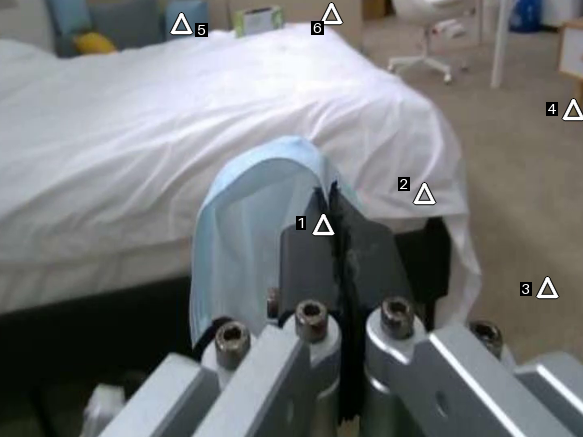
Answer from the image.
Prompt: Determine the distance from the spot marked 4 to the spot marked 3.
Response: 5.1 ft

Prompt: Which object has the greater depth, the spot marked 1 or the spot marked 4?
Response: the spot marked 4

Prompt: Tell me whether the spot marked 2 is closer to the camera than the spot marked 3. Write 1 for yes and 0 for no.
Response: 1

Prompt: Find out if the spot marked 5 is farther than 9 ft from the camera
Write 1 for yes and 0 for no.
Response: 1

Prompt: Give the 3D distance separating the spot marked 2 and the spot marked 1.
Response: 2.6 ft

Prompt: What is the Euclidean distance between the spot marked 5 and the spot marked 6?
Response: 5.0 ft

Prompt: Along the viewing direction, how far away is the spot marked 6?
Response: 13.4 ft

